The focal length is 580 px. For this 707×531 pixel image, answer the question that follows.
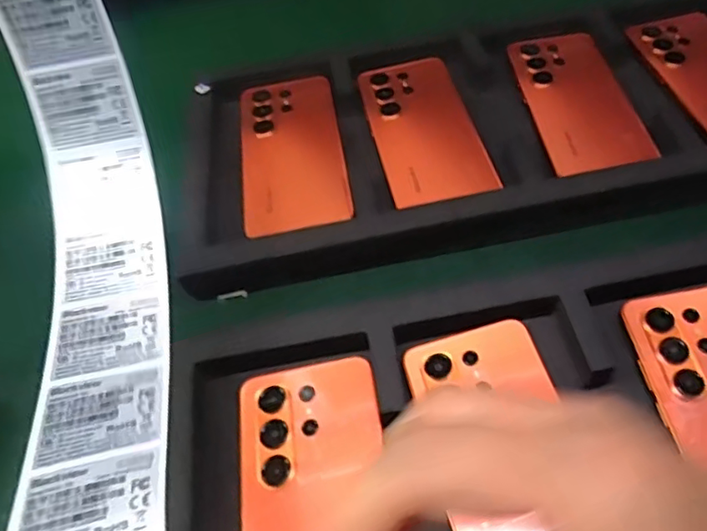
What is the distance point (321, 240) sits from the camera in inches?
15.62

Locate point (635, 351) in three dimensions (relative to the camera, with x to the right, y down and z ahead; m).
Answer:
(0.165, 0.050, 0.327)

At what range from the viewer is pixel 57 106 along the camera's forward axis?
0.274 metres

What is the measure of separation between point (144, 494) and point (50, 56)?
192 mm

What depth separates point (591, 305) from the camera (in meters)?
0.330

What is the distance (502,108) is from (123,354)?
13.40 inches

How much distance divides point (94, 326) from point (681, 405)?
0.293 metres

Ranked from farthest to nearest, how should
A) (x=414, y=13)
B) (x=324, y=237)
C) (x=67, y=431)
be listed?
(x=414, y=13) → (x=324, y=237) → (x=67, y=431)

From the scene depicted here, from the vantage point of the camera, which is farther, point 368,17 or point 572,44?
point 368,17

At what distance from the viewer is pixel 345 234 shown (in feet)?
1.302

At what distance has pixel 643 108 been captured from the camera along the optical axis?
42.1 cm

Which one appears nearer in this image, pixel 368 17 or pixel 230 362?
pixel 230 362

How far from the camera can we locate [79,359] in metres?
0.236

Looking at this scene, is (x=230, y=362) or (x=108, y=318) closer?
(x=108, y=318)

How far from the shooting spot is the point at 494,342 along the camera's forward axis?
1.118 feet

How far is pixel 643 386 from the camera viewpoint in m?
0.318

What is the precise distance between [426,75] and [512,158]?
0.397 ft

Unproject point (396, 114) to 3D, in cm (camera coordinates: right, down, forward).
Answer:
(3.5, -12.1, 46.1)

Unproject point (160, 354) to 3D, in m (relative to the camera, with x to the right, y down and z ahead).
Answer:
(-0.074, 0.034, 0.236)

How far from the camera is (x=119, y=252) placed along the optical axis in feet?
0.874

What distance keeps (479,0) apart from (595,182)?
1.712 m

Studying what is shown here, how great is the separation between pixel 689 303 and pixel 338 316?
213 mm

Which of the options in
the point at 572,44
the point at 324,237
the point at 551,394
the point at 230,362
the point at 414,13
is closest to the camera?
the point at 551,394
